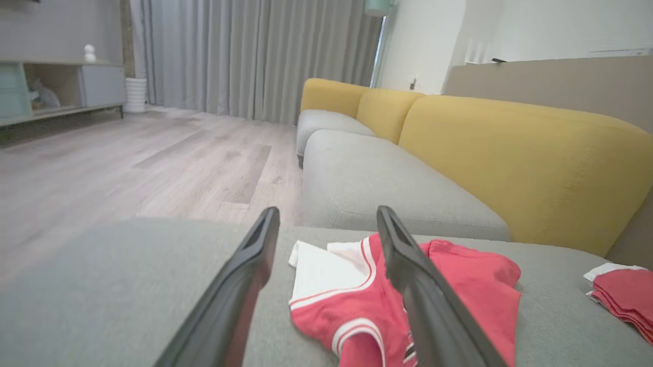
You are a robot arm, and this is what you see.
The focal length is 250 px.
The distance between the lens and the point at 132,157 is one hundred fifty-three centimetres.
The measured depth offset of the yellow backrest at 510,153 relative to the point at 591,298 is forty-three centimetres.
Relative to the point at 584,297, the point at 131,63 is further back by two hundred nine centimetres.
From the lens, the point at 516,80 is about one hundred eighteen centimetres away.
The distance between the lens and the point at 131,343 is twenty-one centimetres.
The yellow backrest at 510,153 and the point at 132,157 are one hundred ninety-six centimetres apart.
